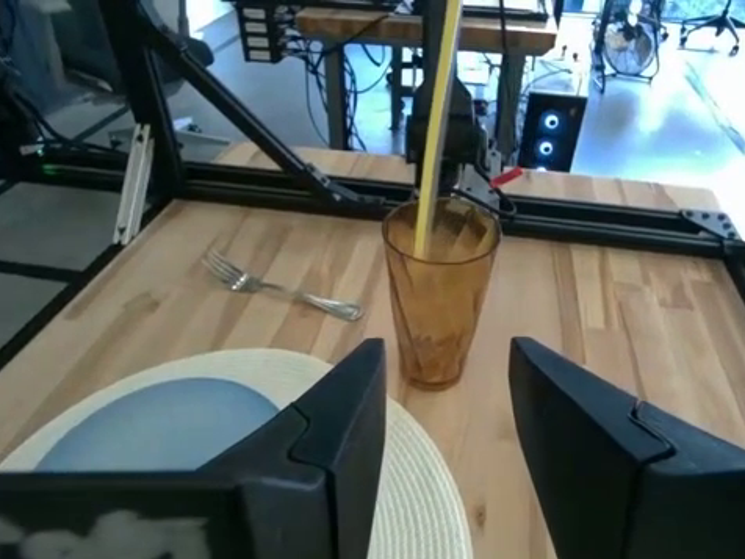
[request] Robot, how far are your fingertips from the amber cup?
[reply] Something like 10.2 in.
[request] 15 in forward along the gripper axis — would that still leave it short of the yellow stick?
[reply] No
